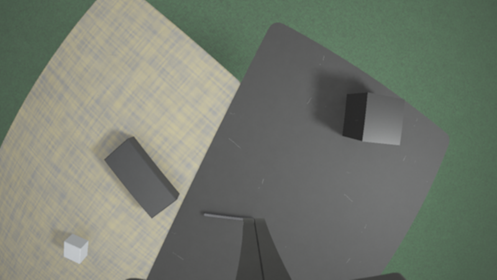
Determine the axial distance between the fingertips and the block at (141,177). Roughly is fine. Answer in a sentence. -> That'd be 18 cm.
Determine the axial distance between the fingertips and the block at (373,118). Roughly is fine. Answer in a sentence. -> That'd be 16 cm.
Determine the axial distance between the fingertips and the driver bit at (225,216). Roughly is fine. Answer in a sentence. -> That'd be 21 cm.
Determine the axial distance between the fingertips and the block at (76,248). Roughly is fine. Answer in a sentence. -> That'd be 17 cm.
